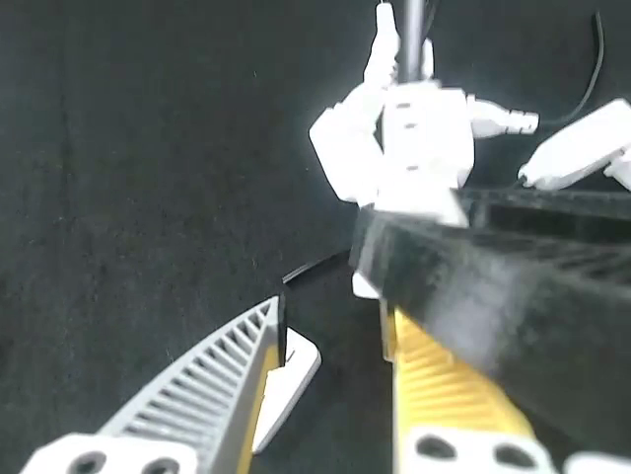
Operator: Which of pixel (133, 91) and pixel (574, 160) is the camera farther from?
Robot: pixel (133, 91)
